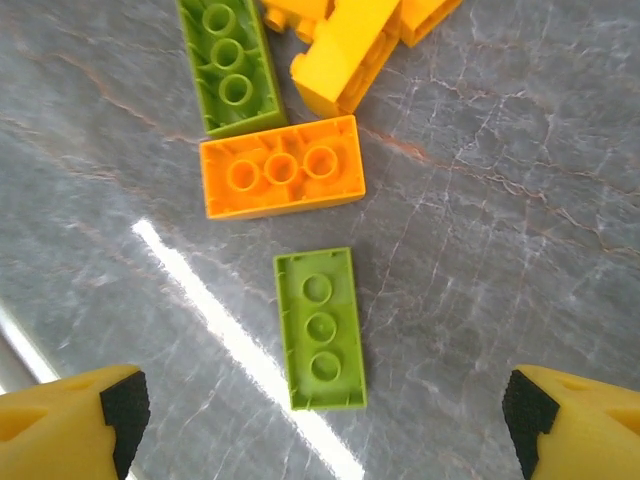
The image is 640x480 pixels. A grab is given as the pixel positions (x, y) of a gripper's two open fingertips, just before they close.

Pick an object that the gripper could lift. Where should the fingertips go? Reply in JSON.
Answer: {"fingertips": [[262, 331], [387, 319]]}

